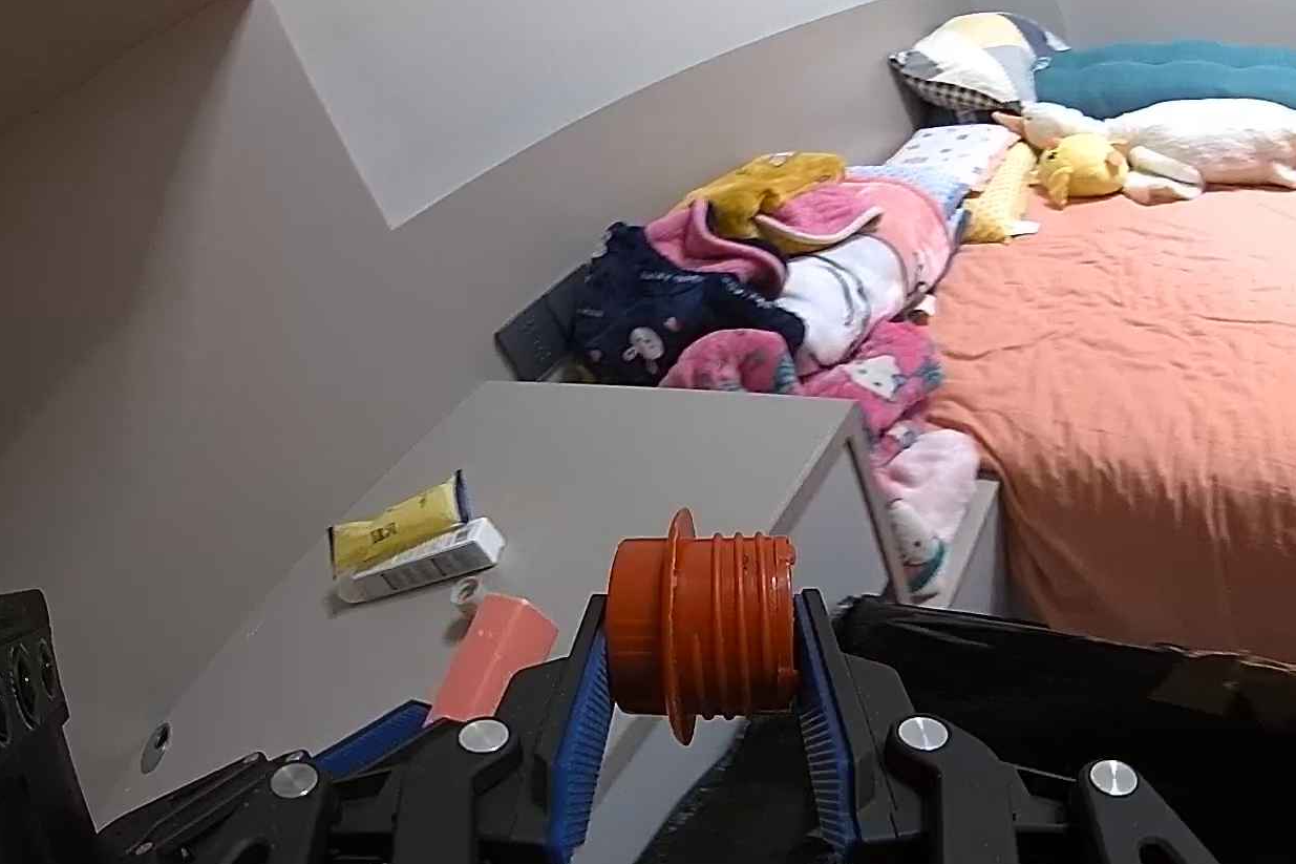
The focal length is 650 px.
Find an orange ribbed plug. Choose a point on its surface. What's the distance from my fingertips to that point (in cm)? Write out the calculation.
Where the fingertips would meet: at (711, 630), depth ≈ 12.9 cm
Orange ribbed plug: at (702, 638), depth ≈ 10.5 cm
Forward = object depth - fingertip depth = 10.5 - 12.9 = -2.4 cm
Right of the fingertips ≈ -0.2 cm
Down from the fingertips ≈ -0.5 cm
Total distance = sqrt(forward^2 + right^2 + down^2) = sqrt((-2.4)^2 + (-0.2)^2 + (-0.5)^2) = 2.5 cm
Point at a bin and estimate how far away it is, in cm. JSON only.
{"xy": [1227, 691], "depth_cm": 25.2}
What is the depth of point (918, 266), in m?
0.902
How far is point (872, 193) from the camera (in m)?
0.907
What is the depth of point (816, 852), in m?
0.434
